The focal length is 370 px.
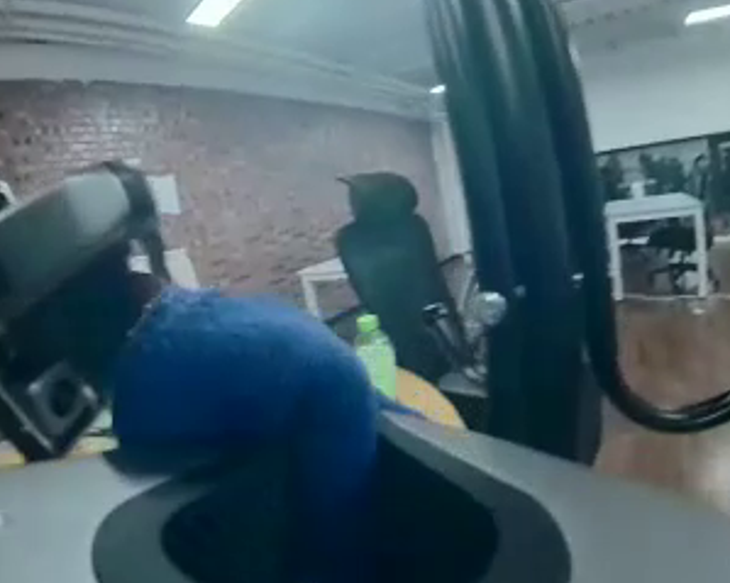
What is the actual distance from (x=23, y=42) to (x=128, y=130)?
0.947 m

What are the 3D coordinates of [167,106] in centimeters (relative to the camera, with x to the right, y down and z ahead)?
(-151.4, -138.1, 235.4)

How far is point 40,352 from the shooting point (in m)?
0.136

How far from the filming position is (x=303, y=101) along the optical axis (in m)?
3.412

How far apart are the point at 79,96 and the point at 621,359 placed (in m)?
3.894

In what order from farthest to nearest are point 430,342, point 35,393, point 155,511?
1. point 430,342
2. point 35,393
3. point 155,511

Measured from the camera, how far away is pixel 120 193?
4.17 inches

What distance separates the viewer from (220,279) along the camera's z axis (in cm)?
283.8

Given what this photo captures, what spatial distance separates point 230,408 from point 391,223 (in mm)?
1078

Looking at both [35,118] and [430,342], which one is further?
[35,118]

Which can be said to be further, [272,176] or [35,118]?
[272,176]

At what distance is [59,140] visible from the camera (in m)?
1.811

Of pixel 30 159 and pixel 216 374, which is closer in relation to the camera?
pixel 216 374

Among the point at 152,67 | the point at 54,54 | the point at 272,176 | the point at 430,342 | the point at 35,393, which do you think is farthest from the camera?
the point at 272,176

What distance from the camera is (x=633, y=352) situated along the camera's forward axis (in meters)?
2.069

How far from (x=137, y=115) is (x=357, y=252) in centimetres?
234.6

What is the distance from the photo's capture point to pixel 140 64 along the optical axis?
2.106m

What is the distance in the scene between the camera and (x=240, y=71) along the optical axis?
2767mm

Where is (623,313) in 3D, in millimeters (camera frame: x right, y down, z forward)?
(2050, 228, 2645)

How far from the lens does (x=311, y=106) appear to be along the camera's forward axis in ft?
11.449

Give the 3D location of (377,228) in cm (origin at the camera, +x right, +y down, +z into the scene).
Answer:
(3.6, -18.3, 105.6)

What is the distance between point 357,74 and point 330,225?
1622 mm

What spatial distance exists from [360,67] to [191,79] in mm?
1903
